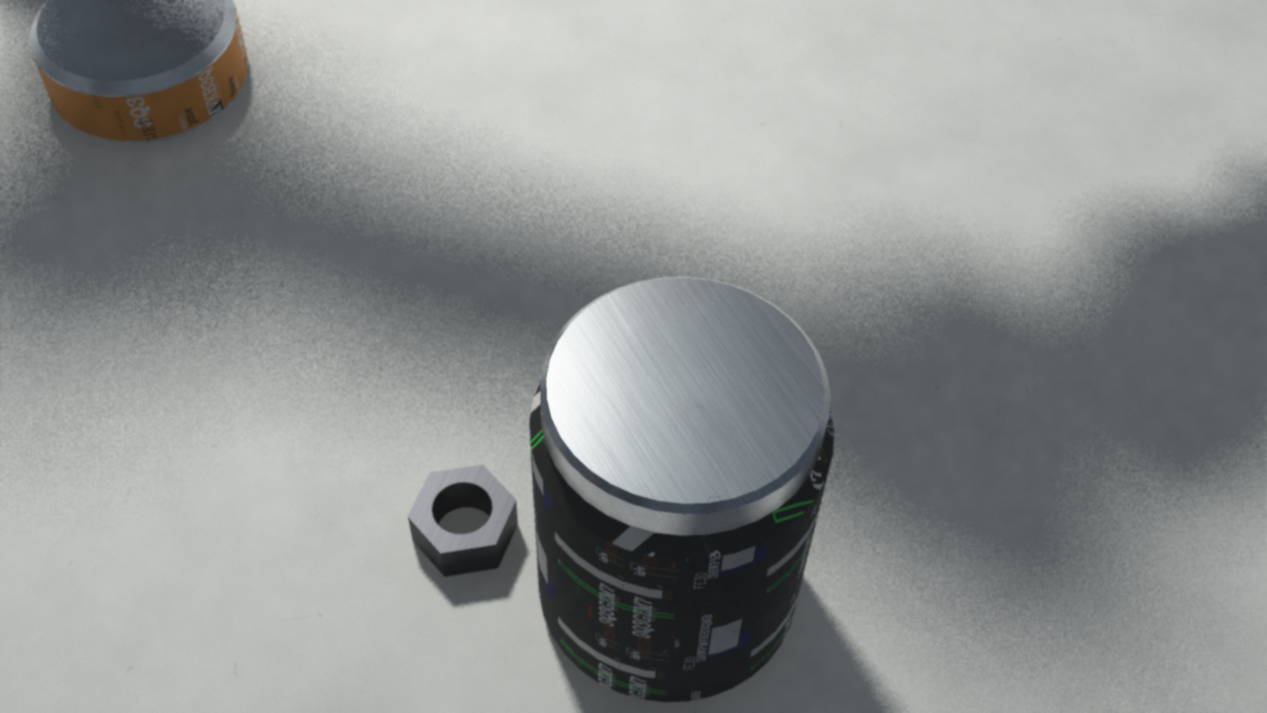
Query: At what distance from the camera does the jar @ (677, 484) appear? [metres] Tell me briefly.
Result: Around 0.385 metres.
Query: Could you estimate how far pixel (928, 10) is from the camera? [metres] Tell me briefly.
Result: 0.683 metres from the camera.
Query: How far into the scene is the nut @ (460, 495), counting from the camera? [metres] Answer in a sentence.
Result: It's roughly 0.510 metres from the lens.
Query: Please give distance of the jar @ (677, 484) from pixel (824, 663). [metres] Tell me briefly.
Result: Just about 0.132 metres.
Query: The can @ (139, 64) is how far from the nut @ (460, 495)? [metres] Answer in a sentence.
Result: It's about 0.236 metres.
Query: I'd like to know which is nearer the camera: pixel (556, 390) or pixel (824, 663). Answer in a sentence.
Result: Pixel (556, 390) is closer.
